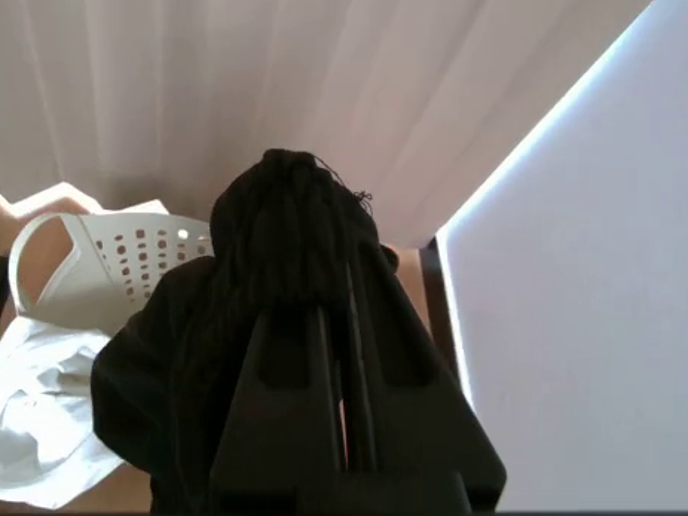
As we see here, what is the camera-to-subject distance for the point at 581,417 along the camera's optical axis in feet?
2.546

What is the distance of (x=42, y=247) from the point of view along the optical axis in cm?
98.0

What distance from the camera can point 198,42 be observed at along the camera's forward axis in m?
0.728

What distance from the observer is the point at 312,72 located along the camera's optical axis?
799mm

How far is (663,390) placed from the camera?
66.3 cm

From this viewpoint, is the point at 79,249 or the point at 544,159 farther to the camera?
the point at 544,159

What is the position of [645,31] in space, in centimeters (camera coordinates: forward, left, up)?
(76.4, -45.0, 33.9)

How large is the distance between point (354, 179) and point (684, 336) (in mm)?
628

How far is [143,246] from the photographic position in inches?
31.26

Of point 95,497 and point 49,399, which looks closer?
point 49,399

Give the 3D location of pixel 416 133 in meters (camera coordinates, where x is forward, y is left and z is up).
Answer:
(0.942, -0.138, 0.240)

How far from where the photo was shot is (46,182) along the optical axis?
101.5 centimetres

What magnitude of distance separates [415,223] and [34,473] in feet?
3.072

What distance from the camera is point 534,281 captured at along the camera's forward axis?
913mm

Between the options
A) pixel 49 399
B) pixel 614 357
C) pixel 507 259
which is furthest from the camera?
pixel 507 259

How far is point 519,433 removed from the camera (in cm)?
89.6

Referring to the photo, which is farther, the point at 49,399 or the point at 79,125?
the point at 79,125

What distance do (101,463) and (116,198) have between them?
66.1cm

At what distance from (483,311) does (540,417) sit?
24.9cm

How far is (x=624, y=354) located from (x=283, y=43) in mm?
684

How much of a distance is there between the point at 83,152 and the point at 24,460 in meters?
0.625

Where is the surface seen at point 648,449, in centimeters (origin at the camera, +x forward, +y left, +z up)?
(67.0, -39.9, -25.3)

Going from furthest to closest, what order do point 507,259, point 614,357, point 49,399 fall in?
point 507,259
point 614,357
point 49,399
